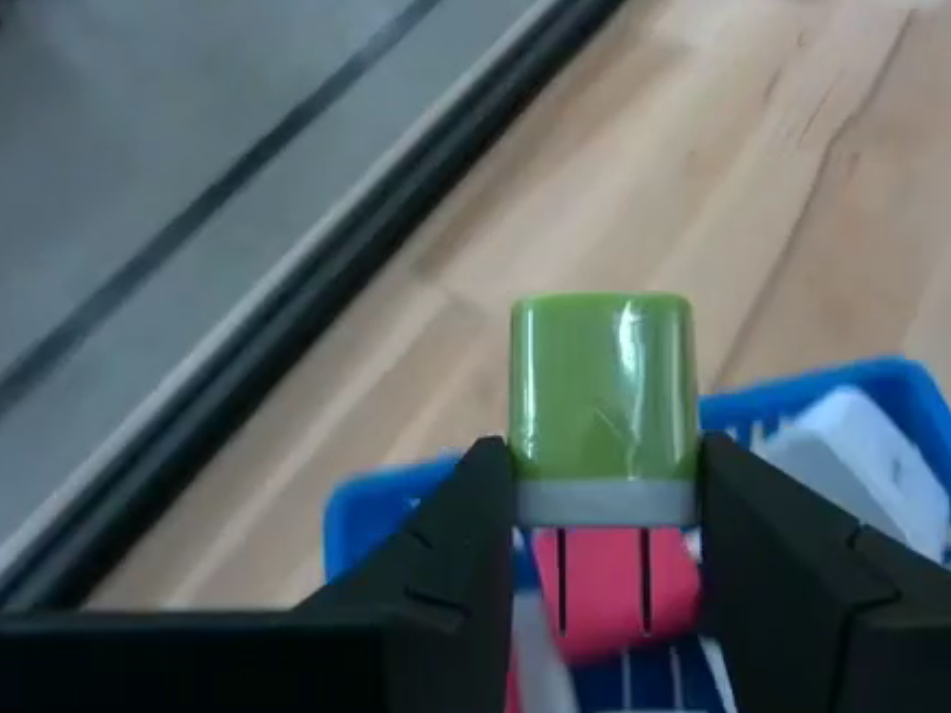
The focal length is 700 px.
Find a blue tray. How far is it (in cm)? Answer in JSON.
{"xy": [371, 503], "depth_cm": 16.5}
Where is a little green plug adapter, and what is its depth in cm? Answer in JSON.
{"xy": [601, 376], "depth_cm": 9.5}
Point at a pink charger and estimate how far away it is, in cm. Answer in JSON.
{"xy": [611, 614], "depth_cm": 16.2}
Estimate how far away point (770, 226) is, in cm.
26.8
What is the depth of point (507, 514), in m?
0.082
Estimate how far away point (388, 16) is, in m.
1.782
